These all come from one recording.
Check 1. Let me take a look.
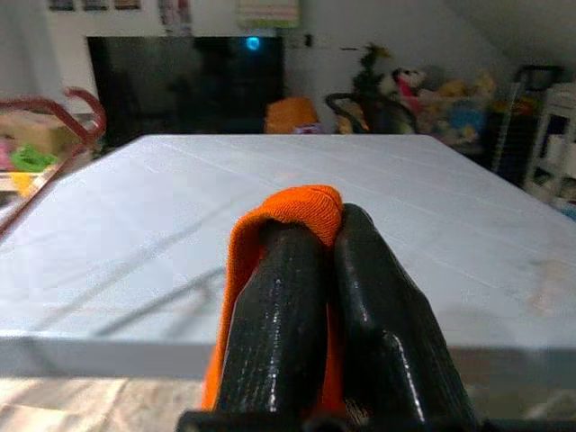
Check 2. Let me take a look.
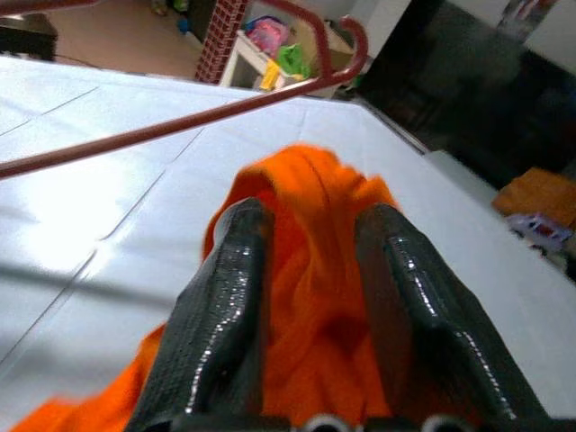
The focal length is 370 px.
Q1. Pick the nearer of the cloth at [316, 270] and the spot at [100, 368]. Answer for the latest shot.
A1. The cloth at [316, 270].

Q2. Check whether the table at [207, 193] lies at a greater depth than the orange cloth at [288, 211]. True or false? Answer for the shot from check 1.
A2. True.

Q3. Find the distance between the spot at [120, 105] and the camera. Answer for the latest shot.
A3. 362 mm.

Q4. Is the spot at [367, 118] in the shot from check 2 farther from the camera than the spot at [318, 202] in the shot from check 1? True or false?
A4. True.

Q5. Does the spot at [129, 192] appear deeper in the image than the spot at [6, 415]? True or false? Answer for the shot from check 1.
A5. False.

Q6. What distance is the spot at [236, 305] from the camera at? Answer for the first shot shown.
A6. 64 mm.

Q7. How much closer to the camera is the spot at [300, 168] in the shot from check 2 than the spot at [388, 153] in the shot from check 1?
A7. 717 mm.

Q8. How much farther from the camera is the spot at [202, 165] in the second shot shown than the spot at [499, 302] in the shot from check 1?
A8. 67 mm.

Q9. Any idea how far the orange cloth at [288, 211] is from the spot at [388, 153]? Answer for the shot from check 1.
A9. 792 mm.

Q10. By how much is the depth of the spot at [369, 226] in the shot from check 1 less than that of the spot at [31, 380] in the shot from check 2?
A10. 88 mm.

